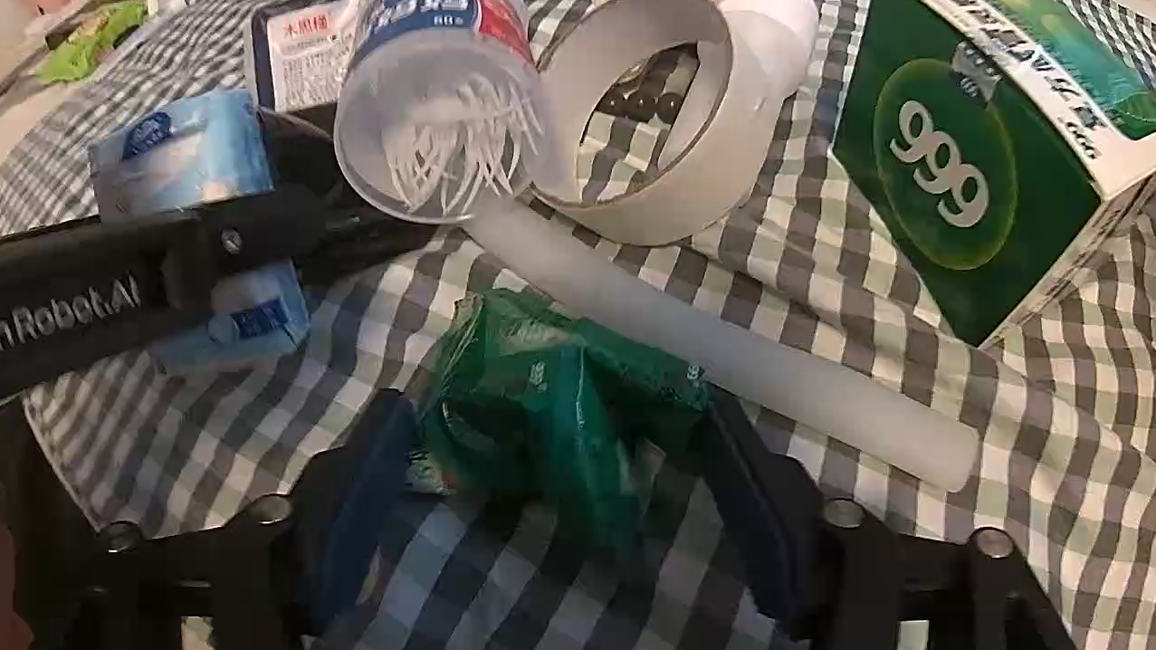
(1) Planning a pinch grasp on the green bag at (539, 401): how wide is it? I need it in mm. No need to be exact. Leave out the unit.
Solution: 47
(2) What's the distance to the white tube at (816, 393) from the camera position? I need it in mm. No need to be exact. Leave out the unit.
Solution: 126
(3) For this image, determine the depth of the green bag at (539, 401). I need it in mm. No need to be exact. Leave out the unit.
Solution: 103
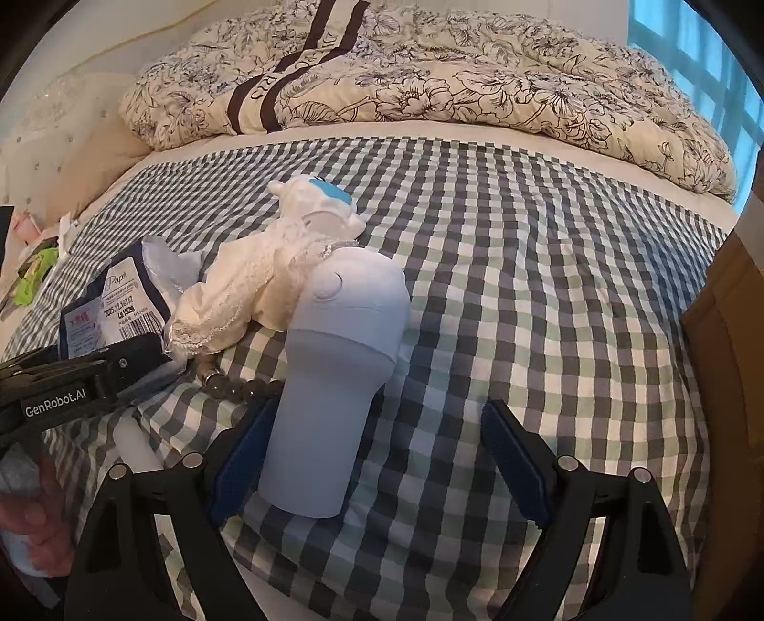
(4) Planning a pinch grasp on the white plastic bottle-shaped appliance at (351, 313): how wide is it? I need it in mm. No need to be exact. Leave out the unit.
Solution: 31
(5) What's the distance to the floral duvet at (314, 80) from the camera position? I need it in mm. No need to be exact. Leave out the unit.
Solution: 370
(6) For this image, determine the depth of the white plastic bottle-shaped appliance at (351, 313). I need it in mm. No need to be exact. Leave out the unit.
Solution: 96
